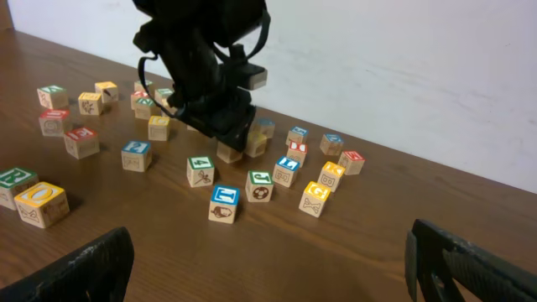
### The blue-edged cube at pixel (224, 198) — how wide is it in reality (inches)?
~1.2 inches.

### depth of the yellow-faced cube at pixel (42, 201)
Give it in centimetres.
~26.2 centimetres.

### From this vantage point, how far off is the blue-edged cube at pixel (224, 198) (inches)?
~12.4 inches.

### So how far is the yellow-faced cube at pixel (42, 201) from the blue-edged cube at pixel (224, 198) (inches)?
~7.0 inches.

